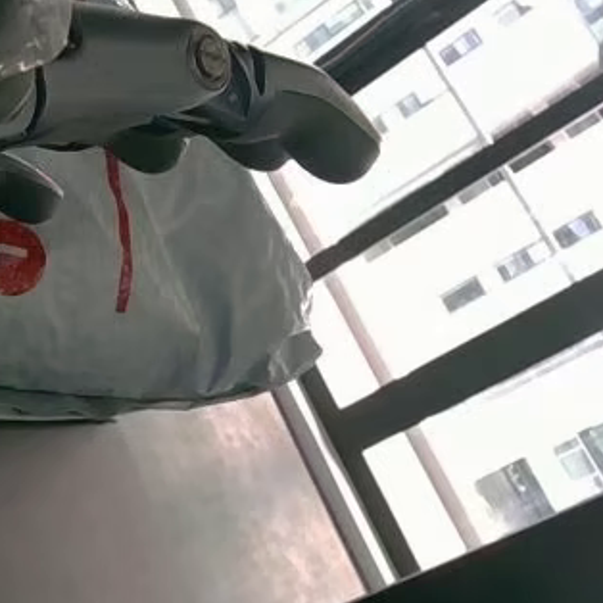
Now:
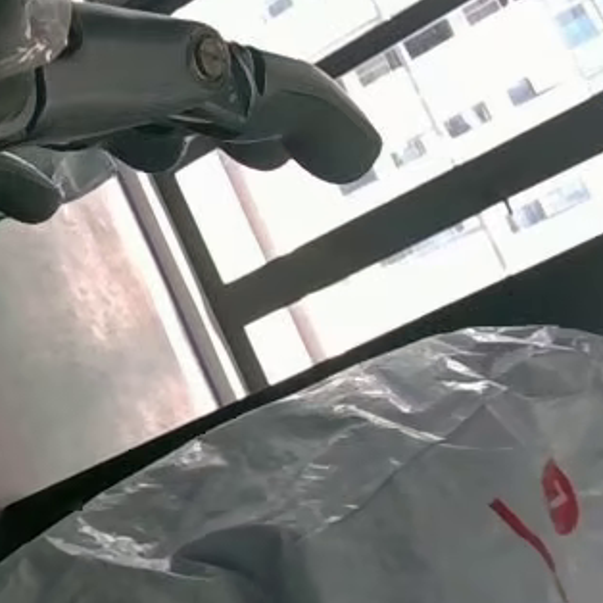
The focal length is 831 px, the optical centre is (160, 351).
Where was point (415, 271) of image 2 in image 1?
[539, 388]
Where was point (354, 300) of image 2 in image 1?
[480, 428]
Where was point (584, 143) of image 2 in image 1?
out of view
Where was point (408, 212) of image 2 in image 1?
[525, 328]
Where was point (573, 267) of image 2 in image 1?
out of view
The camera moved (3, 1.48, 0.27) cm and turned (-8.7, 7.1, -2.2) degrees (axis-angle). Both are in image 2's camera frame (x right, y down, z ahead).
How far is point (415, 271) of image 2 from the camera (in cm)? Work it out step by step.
In image 1: (539, 388)
Lens distortion: small
With the camera's turn undone = (539, 388) rotated by (8.7, -7.1, 2.2) degrees = (422, 275)
Disparity in x = 422 − 415 = 7 px, too small to triangulate
Estimated depth ≈ 286.6 cm
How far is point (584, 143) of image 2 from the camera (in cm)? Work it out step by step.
In image 1: out of view, so can't triangulate
Estimated depth ≈ 259.6 cm
